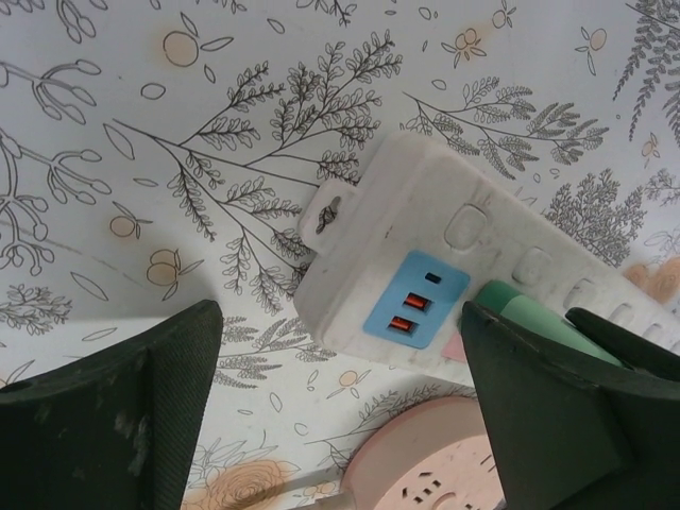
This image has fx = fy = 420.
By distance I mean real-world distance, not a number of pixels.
Query: how far between pixel (287, 420) and pixel (577, 475)
Roughly is fine.
Result: Roughly 14 cm
Query: Pixel (577, 475) vs pixel (170, 381): is the first one farther from the camera? Return a boolean.
Result: False
Query: Tell which is farther away: pixel (580, 64) or pixel (434, 424).
Result: Pixel (434, 424)
Query: Please report the distance between the lens and pixel (310, 206). Roughly is fine.
Result: Roughly 15 cm
